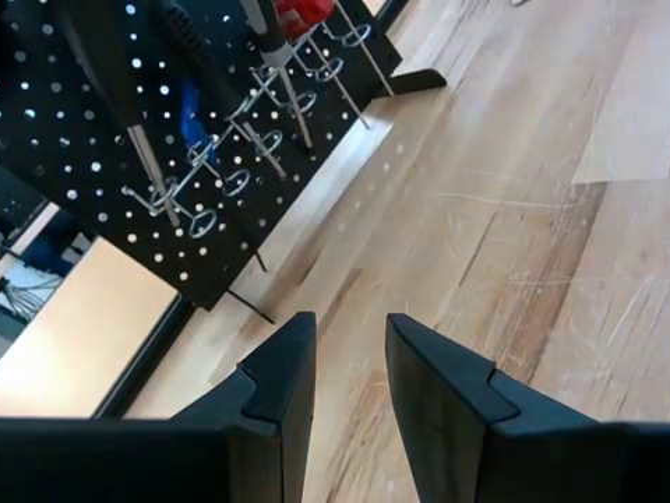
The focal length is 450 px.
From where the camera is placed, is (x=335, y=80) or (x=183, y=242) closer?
(x=183, y=242)

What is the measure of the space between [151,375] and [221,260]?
0.498ft

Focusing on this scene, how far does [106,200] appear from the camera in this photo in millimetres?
308

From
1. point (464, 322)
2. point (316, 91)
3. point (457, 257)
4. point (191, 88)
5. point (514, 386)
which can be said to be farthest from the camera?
point (316, 91)

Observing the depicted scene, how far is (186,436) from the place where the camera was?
34 millimetres

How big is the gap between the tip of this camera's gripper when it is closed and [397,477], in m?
0.134

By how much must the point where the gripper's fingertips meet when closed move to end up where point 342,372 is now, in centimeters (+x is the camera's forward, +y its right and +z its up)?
(16.3, 0.1, -5.3)

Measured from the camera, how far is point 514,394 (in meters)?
0.067

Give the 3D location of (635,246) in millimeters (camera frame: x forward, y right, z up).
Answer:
(210, 135, 2)

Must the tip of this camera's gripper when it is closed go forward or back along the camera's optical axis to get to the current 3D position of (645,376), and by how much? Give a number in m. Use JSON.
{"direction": "forward", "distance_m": 0.066}

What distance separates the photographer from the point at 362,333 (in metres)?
0.283

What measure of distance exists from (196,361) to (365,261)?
17.7 centimetres

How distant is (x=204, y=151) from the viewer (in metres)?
0.336

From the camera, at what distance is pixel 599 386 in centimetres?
18.3

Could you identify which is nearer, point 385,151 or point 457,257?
point 457,257

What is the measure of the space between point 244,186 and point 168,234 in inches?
2.79

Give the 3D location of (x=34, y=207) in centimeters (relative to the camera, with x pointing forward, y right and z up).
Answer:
(233.9, -162.7, 23.8)

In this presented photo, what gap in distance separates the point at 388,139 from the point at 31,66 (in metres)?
0.278

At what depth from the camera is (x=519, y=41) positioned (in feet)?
1.238

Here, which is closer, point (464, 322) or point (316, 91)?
point (464, 322)

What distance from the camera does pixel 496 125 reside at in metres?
0.329

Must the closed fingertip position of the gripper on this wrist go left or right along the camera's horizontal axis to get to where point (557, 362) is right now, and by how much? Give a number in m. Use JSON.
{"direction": "right", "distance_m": 0.092}

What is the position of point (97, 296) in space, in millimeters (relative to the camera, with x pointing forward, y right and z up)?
(705, -384, -73)

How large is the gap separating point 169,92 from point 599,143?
10.85 inches

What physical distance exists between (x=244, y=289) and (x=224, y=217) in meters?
0.082

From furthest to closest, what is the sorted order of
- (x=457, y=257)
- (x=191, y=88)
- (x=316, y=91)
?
(x=316, y=91) → (x=191, y=88) → (x=457, y=257)

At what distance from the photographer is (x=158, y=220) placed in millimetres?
329
